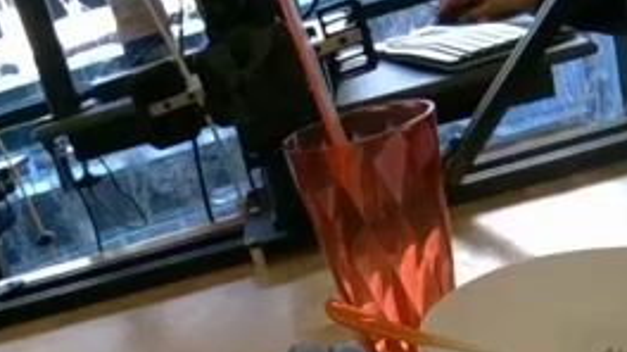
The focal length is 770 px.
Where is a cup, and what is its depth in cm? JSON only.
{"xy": [369, 179], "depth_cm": 43.4}
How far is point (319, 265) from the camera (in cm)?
71.5
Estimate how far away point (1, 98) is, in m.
3.402
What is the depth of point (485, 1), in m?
1.353
